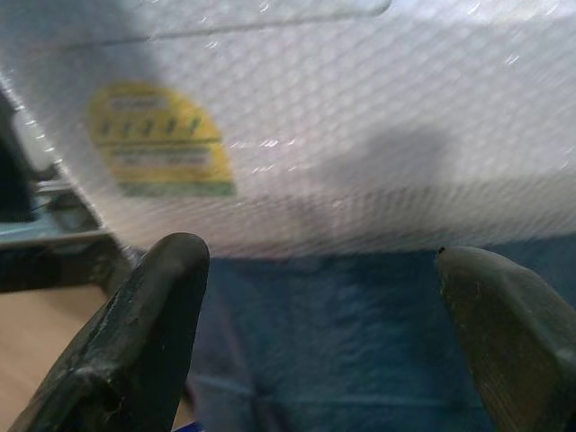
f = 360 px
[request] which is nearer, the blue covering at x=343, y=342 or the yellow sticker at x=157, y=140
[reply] The nearer one is the yellow sticker.
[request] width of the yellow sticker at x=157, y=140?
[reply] Maybe 0.078 m.
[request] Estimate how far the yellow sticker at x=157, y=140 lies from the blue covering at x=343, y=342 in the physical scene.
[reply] I get 0.241 m.
